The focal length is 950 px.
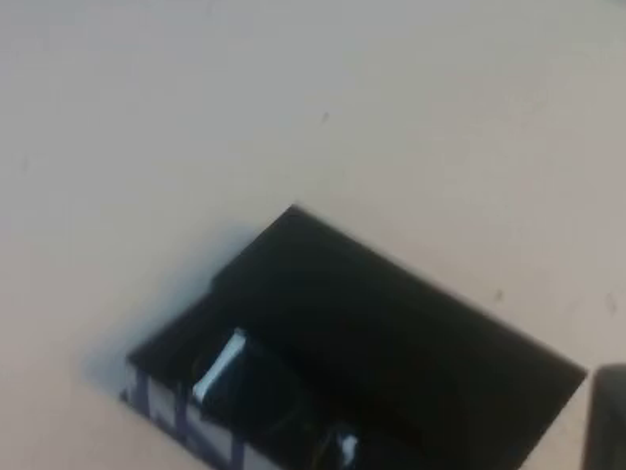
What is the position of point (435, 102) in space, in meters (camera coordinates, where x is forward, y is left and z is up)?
(0.643, -0.082, 0.088)

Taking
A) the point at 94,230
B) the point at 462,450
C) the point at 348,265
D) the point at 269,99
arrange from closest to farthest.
1. the point at 462,450
2. the point at 348,265
3. the point at 94,230
4. the point at 269,99

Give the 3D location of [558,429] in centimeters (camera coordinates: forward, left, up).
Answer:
(46.1, -11.7, -9.3)

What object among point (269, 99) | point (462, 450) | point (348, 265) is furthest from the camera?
point (269, 99)

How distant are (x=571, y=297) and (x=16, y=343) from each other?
0.29 m

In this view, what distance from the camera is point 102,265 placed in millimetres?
516

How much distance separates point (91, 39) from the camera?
669 millimetres

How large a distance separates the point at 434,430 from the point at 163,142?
27.3 cm

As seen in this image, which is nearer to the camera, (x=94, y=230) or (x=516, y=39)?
(x=94, y=230)

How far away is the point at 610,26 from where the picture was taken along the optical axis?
725 millimetres

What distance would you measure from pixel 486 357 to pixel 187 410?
138 millimetres

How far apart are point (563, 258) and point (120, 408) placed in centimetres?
25.9

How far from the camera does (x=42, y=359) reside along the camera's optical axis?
1.537 feet

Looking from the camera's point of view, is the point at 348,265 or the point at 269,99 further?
the point at 269,99

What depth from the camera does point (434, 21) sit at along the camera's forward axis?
71.5 centimetres

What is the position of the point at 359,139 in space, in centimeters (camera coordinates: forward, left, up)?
(60.9, -2.9, 6.1)

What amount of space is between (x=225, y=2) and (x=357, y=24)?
100 mm

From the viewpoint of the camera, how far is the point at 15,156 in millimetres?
575

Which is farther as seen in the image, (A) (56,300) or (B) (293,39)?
(B) (293,39)

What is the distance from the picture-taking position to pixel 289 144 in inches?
23.67

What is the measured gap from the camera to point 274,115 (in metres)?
0.62

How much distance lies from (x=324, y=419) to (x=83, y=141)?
268mm

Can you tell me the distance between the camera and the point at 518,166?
23.64 inches
